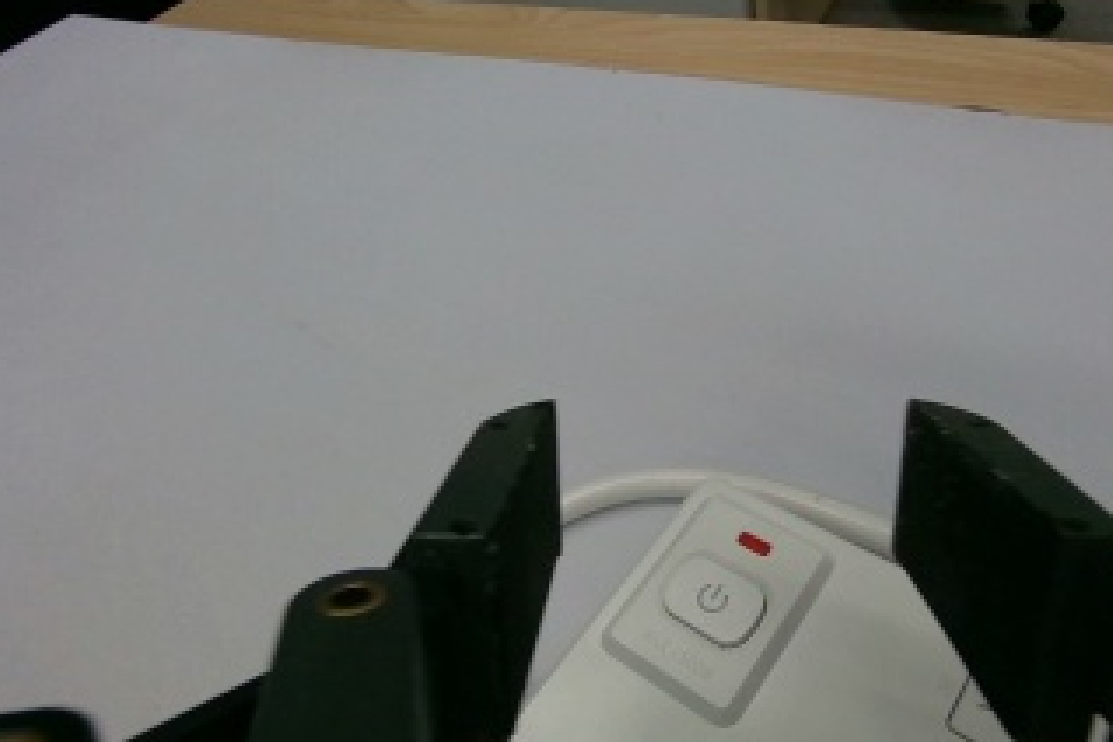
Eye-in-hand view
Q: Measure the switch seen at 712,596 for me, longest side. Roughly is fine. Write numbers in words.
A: two centimetres
